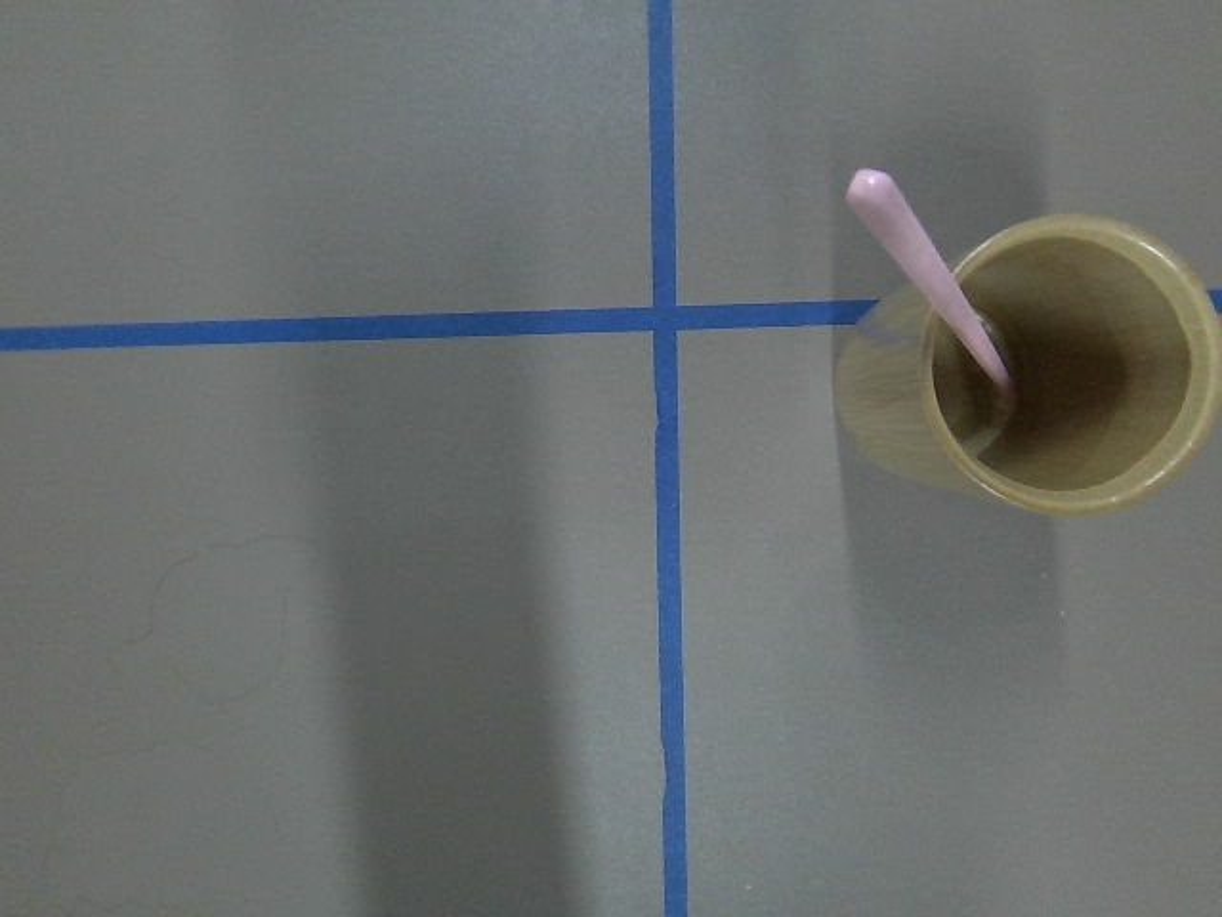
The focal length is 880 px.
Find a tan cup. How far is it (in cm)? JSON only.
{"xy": [1104, 329], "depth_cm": 27.9}
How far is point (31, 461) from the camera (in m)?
0.388
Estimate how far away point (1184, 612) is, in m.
0.362
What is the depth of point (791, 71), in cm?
36.2
